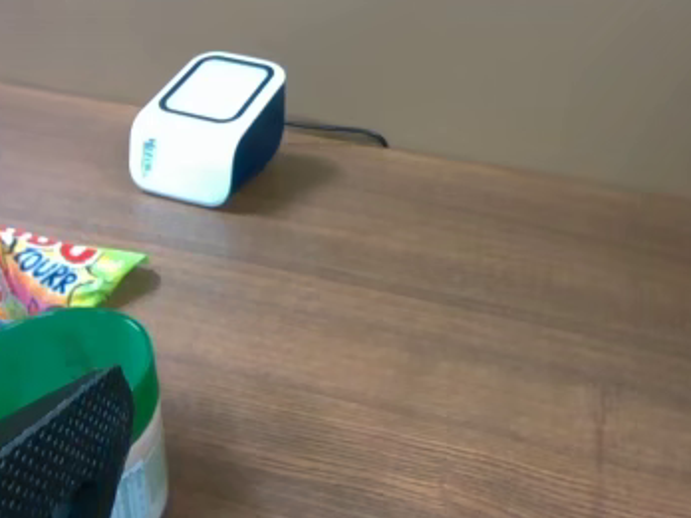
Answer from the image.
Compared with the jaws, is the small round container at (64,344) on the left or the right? Left, judging by the image.
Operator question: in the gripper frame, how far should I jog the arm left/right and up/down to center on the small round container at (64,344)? The gripper should go 5.5 in left and 3.4 in down.
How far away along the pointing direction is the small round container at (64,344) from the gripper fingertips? Something like 4.5 in.
